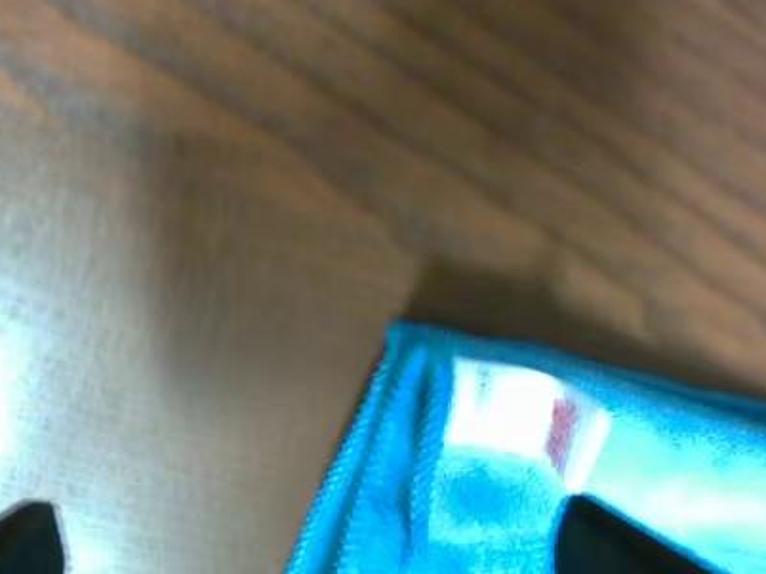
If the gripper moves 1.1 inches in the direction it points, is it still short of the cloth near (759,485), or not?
Yes.

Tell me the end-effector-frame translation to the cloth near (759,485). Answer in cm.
Right 12.8 centimetres / down 4.6 centimetres / forward 6.0 centimetres.

